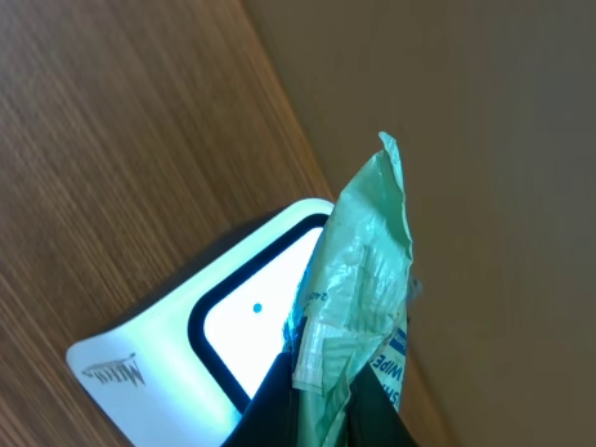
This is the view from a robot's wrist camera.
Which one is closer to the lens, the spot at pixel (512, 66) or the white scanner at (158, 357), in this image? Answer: The white scanner at (158, 357)
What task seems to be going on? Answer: Holding a packaged item over a scanner
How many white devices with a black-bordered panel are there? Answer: There is one white device with a black-bordered panel.
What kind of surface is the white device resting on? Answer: A brown wood-grain surface
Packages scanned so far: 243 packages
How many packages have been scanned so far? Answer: 243 packages
